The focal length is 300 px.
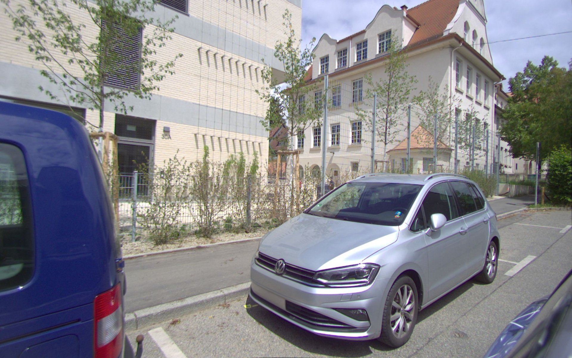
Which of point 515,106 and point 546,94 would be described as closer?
point 546,94

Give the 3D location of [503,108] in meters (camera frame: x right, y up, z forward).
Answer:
(31.40, 9.12, 41.88)

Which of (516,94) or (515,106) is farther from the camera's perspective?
(516,94)

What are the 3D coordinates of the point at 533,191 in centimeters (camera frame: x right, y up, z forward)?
(1963, -122, 2314)

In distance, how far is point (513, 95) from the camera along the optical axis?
3678 cm

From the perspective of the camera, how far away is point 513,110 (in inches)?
1311

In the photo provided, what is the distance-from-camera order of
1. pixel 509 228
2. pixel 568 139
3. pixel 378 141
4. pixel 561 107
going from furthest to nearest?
pixel 378 141, pixel 561 107, pixel 568 139, pixel 509 228

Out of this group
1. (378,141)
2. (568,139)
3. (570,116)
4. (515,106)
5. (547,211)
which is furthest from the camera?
(515,106)

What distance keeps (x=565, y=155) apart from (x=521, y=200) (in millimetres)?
3251

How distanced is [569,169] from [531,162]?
42.6 meters

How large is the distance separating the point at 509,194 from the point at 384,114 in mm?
11447

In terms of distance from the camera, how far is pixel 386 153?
2667cm

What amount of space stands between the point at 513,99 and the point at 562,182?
95.1 feet

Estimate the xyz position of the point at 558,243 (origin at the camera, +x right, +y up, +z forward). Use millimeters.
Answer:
(6559, -1551, 7023)

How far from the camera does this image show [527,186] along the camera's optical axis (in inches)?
870

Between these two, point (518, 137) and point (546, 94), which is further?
point (518, 137)

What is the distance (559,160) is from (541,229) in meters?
8.06

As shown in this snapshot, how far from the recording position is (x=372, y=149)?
2853 centimetres

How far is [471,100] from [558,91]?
9343 mm

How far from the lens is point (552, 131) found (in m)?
17.1

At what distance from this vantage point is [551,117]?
2020 centimetres

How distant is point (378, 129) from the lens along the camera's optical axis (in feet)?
92.1

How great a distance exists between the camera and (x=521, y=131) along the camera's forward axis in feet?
109
